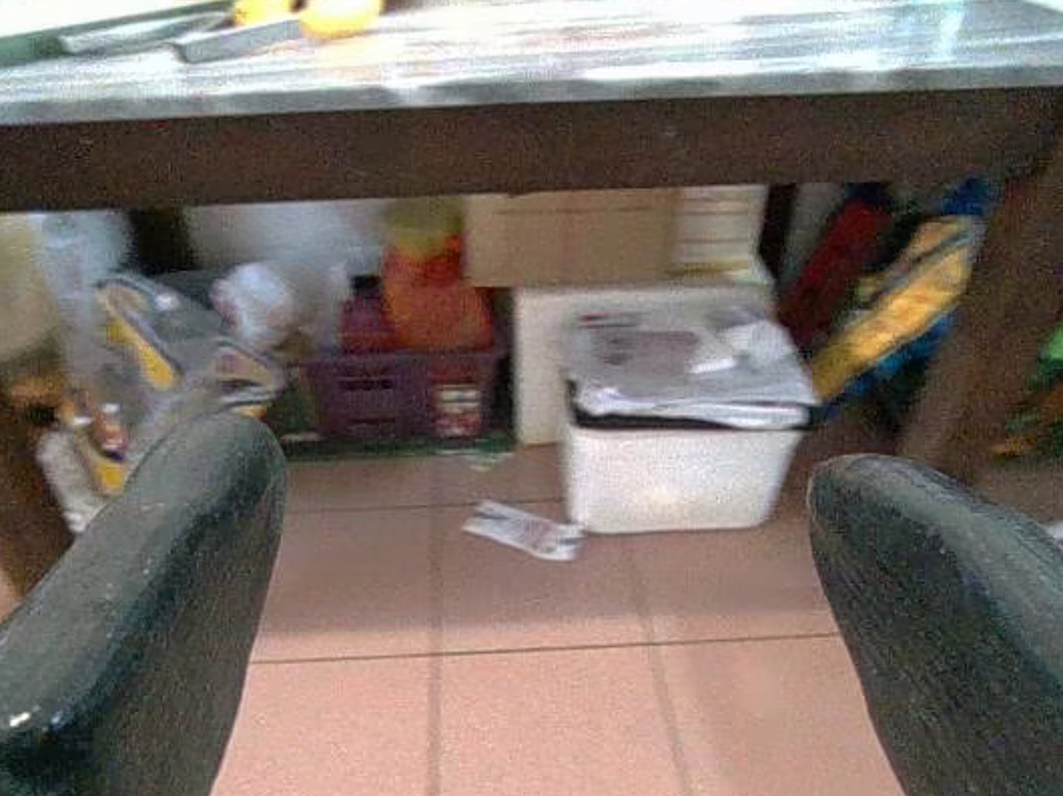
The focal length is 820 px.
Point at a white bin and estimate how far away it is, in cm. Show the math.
Position in the image: (636, 482)
Edges: (564, 470), (778, 489)
Span in the image = √((778 − 564)² + (489 − 470)²) = 215 px
True span ≈ 28.8 cm
Depth = focal length × true span / span in the image = 820 × 28.8 / 215 = 109.8 cm
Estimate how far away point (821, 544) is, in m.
0.10
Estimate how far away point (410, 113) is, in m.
0.57
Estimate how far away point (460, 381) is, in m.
1.25
